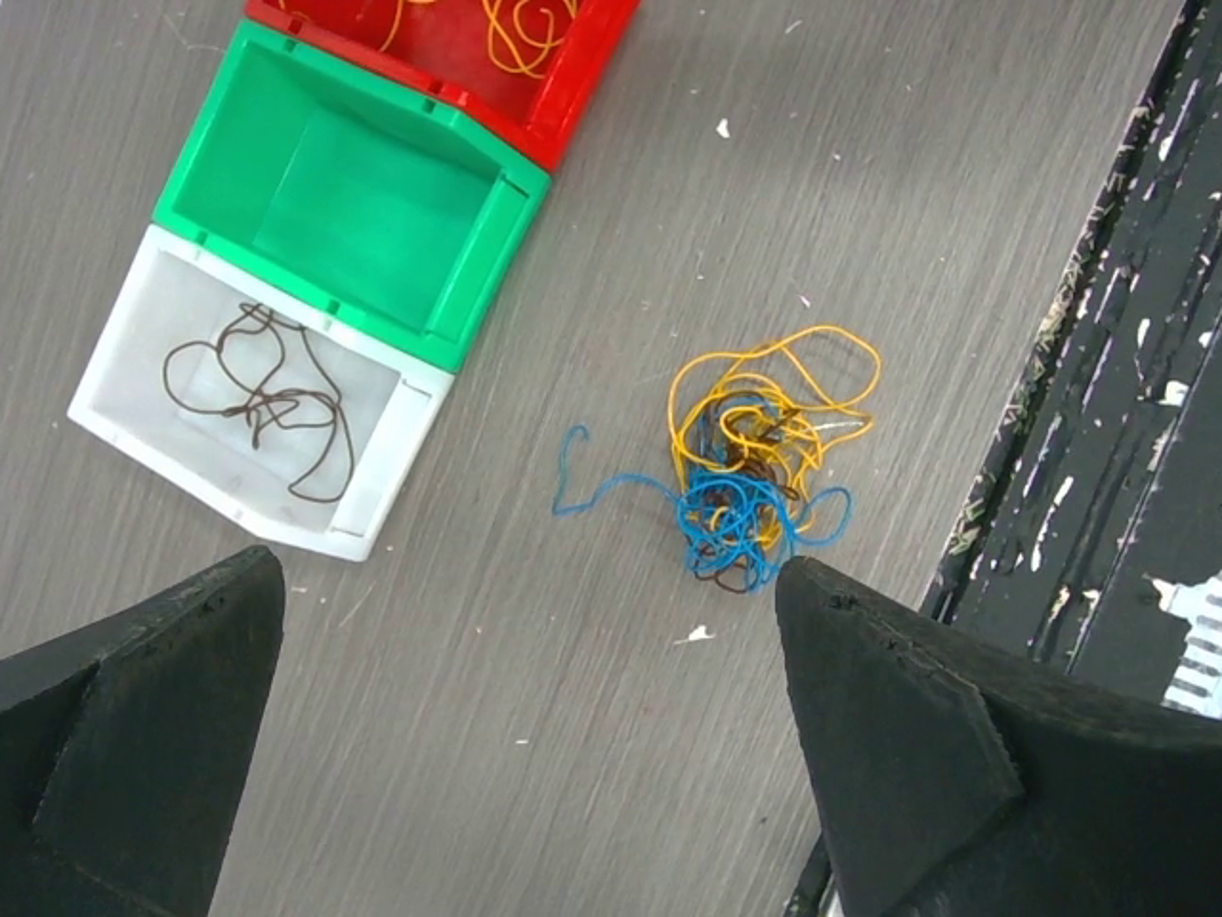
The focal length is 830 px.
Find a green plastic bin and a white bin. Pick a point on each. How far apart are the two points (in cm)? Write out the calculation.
Green plastic bin: at (346, 186), depth ≈ 50.5 cm
White bin: at (184, 295), depth ≈ 47.8 cm
Gap across the image ≈ 11.4 cm
Depth gap = 50.5 − 47.8 = 2.7 cm
Total distance = √(gap across the image² + depth gap²) = √(11.4² + 2.7²) = 11.7 cm
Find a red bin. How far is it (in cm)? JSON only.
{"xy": [424, 42], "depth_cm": 49.3}
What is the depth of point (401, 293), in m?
0.496
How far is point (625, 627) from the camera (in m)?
0.468
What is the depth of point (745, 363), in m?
0.452
